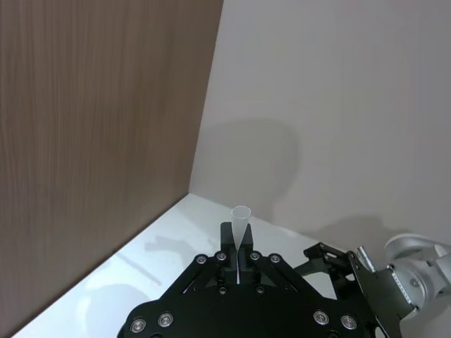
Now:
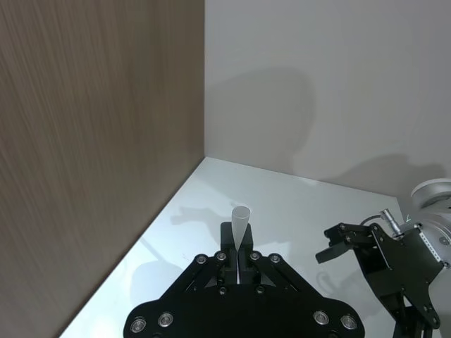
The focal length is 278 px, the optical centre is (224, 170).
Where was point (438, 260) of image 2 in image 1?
[409, 301]
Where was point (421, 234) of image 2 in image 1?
[393, 275]
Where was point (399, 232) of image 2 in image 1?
[373, 270]
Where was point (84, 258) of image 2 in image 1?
[47, 263]
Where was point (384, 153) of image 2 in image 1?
[360, 212]
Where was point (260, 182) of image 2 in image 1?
hidden
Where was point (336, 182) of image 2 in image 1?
[313, 235]
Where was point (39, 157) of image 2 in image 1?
[35, 141]
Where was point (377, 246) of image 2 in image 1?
[353, 273]
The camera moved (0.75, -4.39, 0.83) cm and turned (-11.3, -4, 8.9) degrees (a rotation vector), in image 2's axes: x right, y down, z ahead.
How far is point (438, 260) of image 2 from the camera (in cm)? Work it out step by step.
Same point in image 1: (409, 301)
Lens distortion: small
With the camera's turn undone = (409, 301) rotated by (11.3, 4, -8.9) degrees = (440, 214)
Shift in y = 214 - 260 = -46 px
Pixels from centre = 214 - 170 = 44 px
Depth = (focal length × move down - pixels from centre × move ahead) / shift = (278 × (-4.39) - 44 × 0.83) / (-46) = (-1220.42 - 36.52) / (-46) = -1256.94 / (-46) = 27.3 cm
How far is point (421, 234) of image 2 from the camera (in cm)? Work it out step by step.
Same point in image 1: (393, 275)
Lens distortion: small
With the camera's turn undone = (393, 275) rotated by (11.3, 4, -8.9) degrees = (423, 191)
Shift in y = 191 - 234 = -43 px
Pixels from centre = 191 - 170 = 21 px
Depth = (focal length × move down - pixels from centre × move ahead) / shift = (278 × (-4.39) - 21 × 0.83) / (-43) = (-1220.42 - 17.43) / (-43) = -1237.85 / (-43) = 28.8 cm
